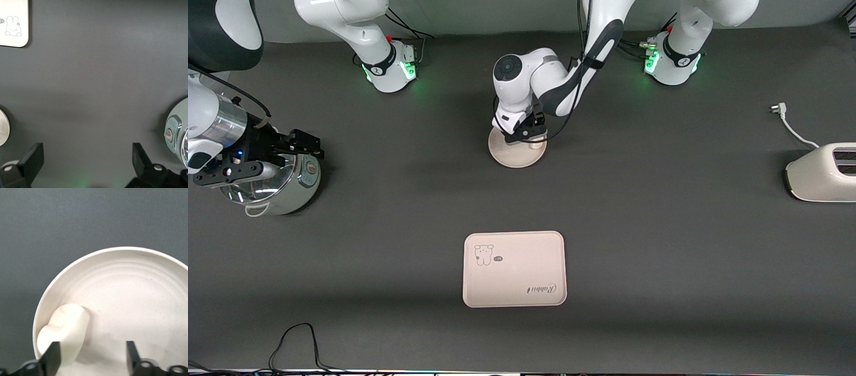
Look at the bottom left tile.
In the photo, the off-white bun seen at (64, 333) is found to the left of the gripper.
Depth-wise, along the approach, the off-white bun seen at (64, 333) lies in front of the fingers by 0.6 cm.
